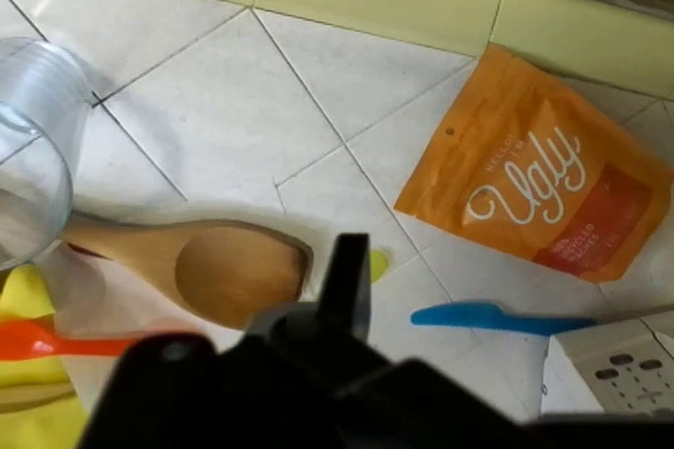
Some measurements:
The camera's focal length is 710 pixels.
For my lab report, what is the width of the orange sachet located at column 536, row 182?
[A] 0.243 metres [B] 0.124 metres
B
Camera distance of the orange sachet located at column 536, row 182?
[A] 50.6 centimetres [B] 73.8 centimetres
A
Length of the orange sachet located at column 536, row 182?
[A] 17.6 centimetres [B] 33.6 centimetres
A
